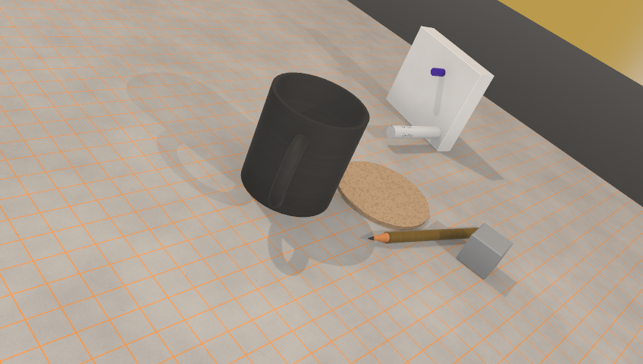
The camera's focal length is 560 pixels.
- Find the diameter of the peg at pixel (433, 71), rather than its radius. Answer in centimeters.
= 0.9
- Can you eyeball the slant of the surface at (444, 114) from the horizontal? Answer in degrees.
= 90
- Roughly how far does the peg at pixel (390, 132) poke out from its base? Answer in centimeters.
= 6.9
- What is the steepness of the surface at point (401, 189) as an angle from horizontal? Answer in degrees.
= 0
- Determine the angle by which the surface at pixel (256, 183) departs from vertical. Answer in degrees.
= 0
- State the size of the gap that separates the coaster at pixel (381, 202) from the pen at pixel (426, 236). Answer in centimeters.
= 0.7
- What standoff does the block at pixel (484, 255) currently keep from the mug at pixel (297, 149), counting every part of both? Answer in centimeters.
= 11.4
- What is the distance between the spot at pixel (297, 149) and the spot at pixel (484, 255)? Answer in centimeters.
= 18.5
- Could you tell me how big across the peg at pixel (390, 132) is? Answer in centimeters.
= 1.3
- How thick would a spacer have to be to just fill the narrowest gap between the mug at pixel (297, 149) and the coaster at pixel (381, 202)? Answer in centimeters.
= 0.9
